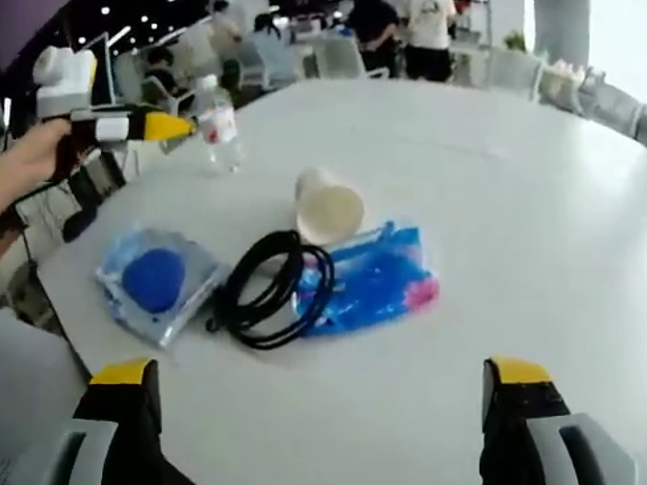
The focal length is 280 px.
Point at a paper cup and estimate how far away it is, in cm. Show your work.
Location: (330, 206)
Endpoints: (296, 206), (363, 206)
Apparent size = 363 - 296 = 67 px
Physical size ≈ 6.7 cm
Distance from the camera = focal length * physical size / apparent size = 280 * 6.7 / 67 = 28.0 cm
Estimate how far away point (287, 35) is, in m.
2.78
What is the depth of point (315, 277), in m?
0.23
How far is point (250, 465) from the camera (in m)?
0.14
